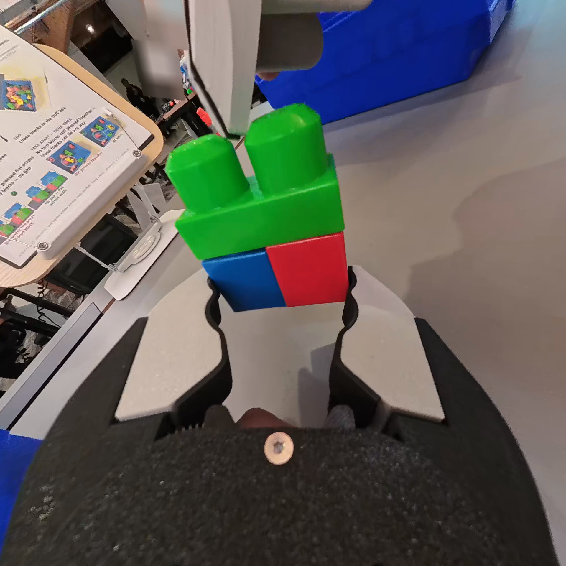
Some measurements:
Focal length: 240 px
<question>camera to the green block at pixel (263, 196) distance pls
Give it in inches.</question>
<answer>3.4 inches</answer>
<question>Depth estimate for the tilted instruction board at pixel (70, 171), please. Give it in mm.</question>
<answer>355 millimeters</answer>
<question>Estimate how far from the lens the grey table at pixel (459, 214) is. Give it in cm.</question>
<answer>17.2 centimeters</answer>
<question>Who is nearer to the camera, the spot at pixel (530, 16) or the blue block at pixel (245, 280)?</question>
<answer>the blue block at pixel (245, 280)</answer>
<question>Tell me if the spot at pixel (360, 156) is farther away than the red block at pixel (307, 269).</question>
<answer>yes</answer>
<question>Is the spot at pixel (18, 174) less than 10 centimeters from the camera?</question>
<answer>no</answer>
